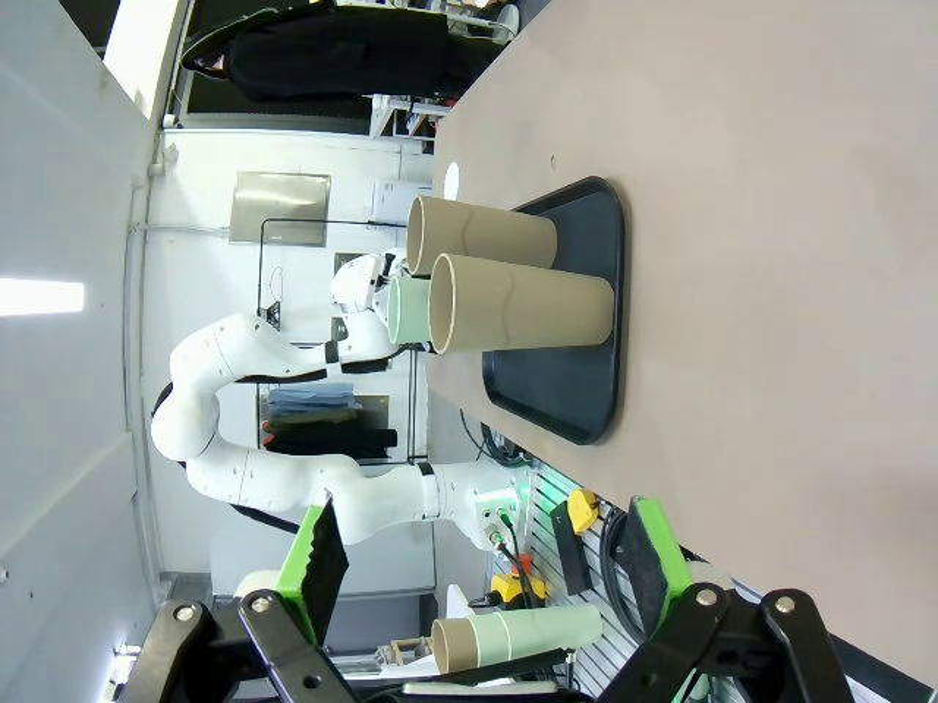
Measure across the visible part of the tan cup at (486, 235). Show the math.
True size ≈ 16.9 cm
Edges: (408, 235), (556, 235)
Size in the image = 556 - 408 = 148 px
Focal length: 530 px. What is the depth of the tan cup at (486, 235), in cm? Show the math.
Distance from the camera = focal length · true size / size in the image = 530 · 16.9 / 148 = 60.5 cm
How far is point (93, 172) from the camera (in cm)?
272.1
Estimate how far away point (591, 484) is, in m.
0.51
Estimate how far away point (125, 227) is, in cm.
345.3
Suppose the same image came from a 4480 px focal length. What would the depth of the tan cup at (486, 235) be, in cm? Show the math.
Distance from the camera = focal length · true size / size in the image = 4480 · 16.9 / 148 = 511.6 cm
